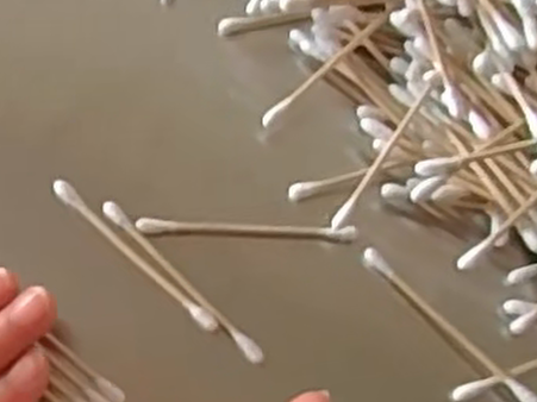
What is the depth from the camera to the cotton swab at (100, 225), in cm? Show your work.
Opposite edges: (53, 181), (214, 332)
Real size across the line of sight ≈ 7.2 cm
Apparent size = √((214 − 53)² + (332 − 181)²) = 221 px
Focal length ≈ 950 px
Distance = focal length × real size / apparent size = 950 × 7.2 / 221 = 31.0 cm
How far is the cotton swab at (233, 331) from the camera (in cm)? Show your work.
Opposite edges: (104, 202), (262, 362)
Real size across the line of sight ≈ 7.3 cm
Apparent size = √((262 − 104)² + (362 − 202)²) = 225 px
Distance = focal length × real size / apparent size = 950 × 7.3 / 225 = 30.8 cm
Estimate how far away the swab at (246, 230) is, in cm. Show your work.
Opposite edges: (136, 227), (358, 235)
Real size across the line of sight ≈ 7.3 cm
Apparent size = √((358 − 136)² + (235 − 227)²) = 222 px
Distance = focal length × real size / apparent size = 950 × 7.3 / 222 = 31.2 cm
